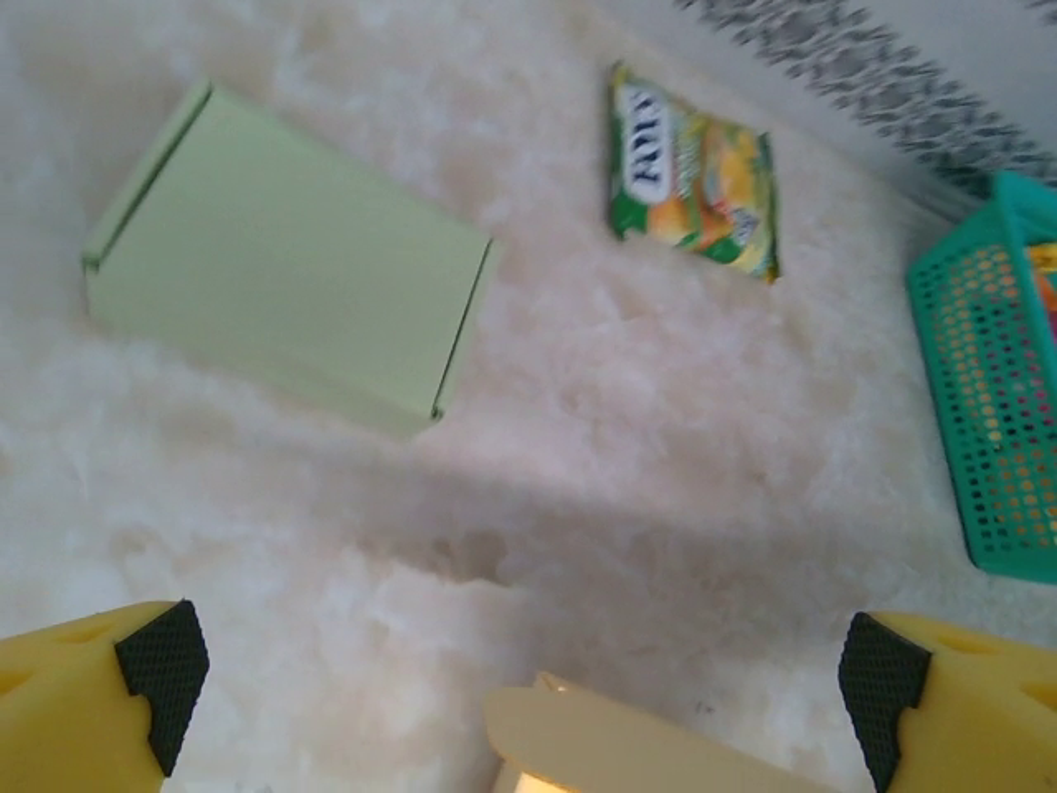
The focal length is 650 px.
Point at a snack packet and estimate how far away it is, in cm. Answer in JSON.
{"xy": [694, 149], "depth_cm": 45.4}
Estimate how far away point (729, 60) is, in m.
0.528
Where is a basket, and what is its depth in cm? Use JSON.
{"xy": [991, 397], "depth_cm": 51.5}
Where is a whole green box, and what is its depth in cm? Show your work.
Pixel: (288, 256)
Edges: (120, 191), (467, 320)
Size in the image = sqrt((467 - 120)^2 + (320 - 191)^2) = 370 px
Actual size ≈ 15.1 cm
Depth = focal length * actual size / size in the image = 650 * 15.1 / 370 = 26.5 cm
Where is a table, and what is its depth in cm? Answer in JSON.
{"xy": [661, 430], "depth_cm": 40.5}
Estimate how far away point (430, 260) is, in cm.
31.0
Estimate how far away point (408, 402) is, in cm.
28.4
